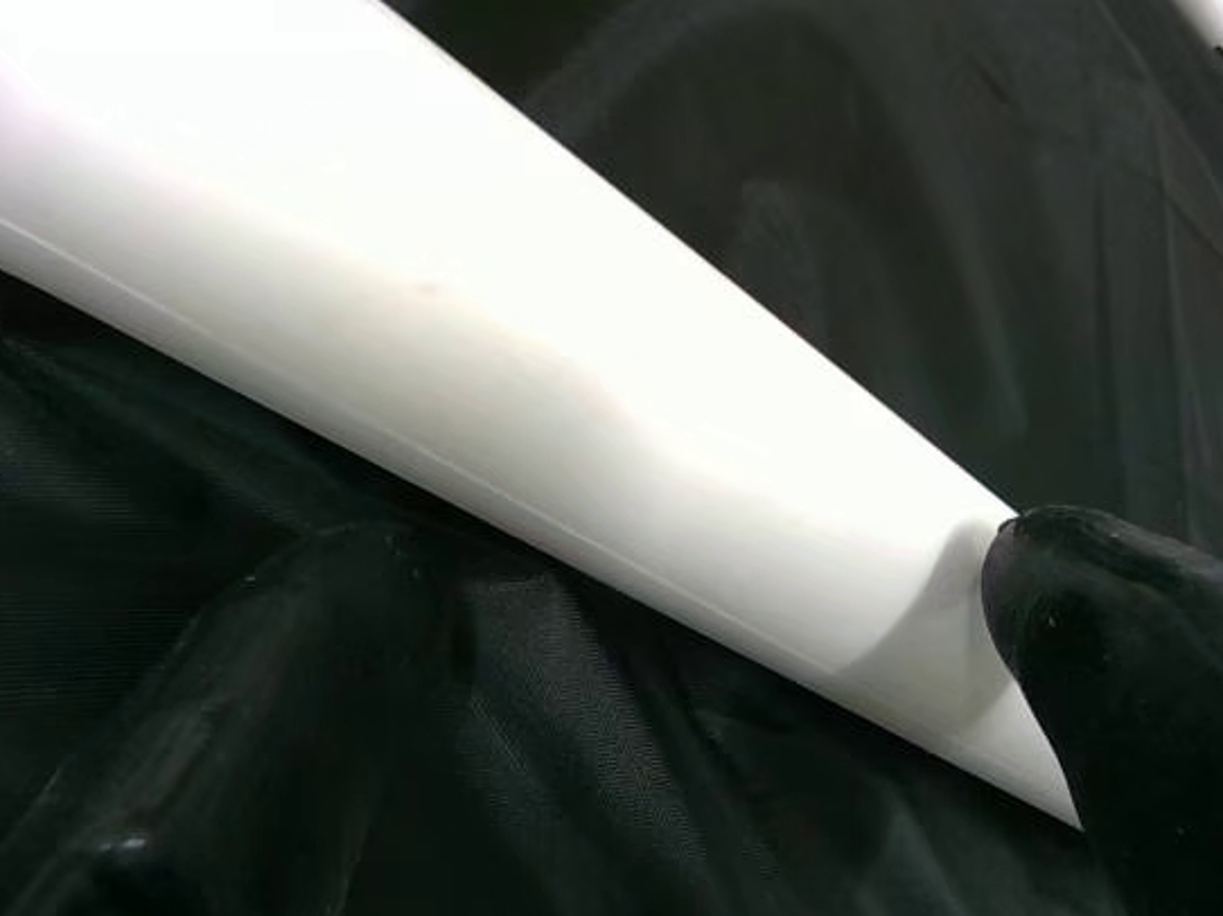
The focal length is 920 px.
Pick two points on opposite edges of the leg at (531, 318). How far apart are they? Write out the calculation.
Real size ≈ 3.6 cm
Edge pixels: (442, 496), (602, 180)
Size in pixels = √((602 − 442)² + (496 − 180)²) = 354 px
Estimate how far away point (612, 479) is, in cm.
9.3
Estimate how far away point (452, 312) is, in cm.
8.2
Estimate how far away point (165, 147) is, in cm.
7.1
